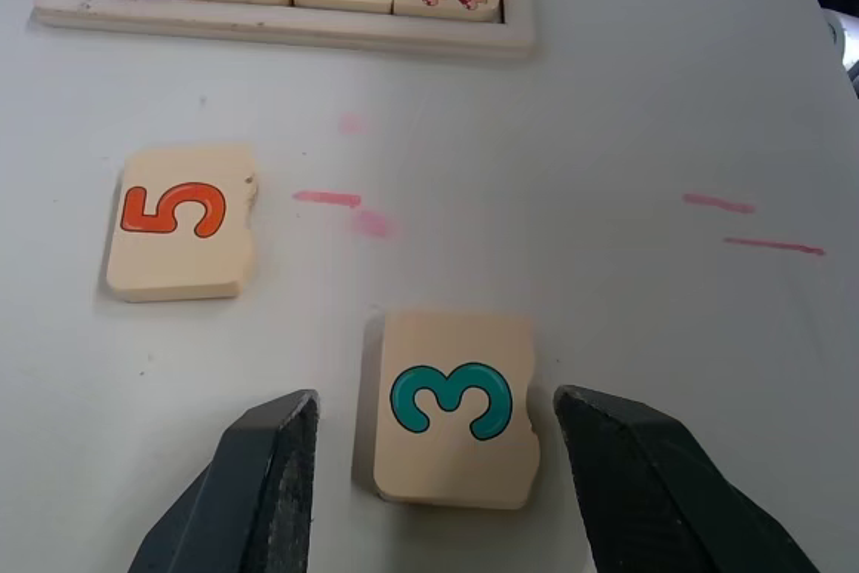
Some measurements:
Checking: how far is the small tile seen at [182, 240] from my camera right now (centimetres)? Approx. 11.5 centimetres
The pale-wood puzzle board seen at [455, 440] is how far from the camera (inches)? Approx. 3.9 inches
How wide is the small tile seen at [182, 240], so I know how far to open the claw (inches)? Approx. 1.0 inches
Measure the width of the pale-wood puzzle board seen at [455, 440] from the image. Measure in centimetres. Approx. 2.6 centimetres
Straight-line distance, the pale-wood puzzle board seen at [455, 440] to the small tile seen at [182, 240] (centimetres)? Approx. 6.6 centimetres
